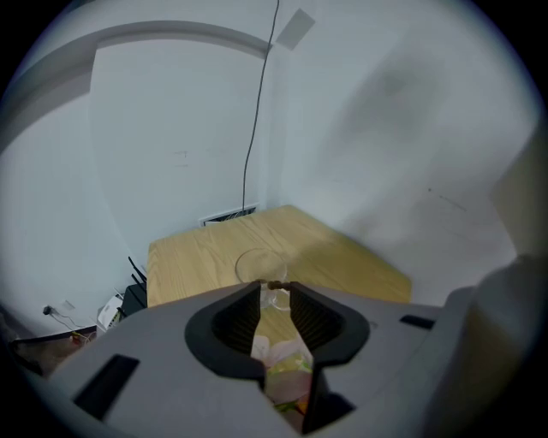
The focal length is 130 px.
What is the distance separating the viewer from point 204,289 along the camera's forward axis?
0.823 ft

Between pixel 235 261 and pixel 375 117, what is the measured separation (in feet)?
1.938

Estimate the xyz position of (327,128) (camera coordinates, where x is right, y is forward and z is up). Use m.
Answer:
(0.196, 0.399, 0.334)

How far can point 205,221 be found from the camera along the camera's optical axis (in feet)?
1.880

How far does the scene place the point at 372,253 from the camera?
0.405 m

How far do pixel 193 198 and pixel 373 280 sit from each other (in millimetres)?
703

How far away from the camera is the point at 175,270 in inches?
10.78

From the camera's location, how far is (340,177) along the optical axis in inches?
17.01

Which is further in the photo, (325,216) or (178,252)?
(325,216)

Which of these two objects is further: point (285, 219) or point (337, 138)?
point (285, 219)

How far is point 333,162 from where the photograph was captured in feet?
1.418

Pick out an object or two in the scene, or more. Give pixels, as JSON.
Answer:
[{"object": "cup", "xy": [259, 267]}]

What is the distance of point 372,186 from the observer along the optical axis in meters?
0.354

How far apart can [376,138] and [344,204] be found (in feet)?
0.822

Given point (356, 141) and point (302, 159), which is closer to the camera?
point (356, 141)

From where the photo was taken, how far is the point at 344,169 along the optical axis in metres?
0.410

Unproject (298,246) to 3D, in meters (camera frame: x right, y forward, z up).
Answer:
(0.078, 0.405, -0.089)

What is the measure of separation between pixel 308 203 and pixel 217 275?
0.470 metres
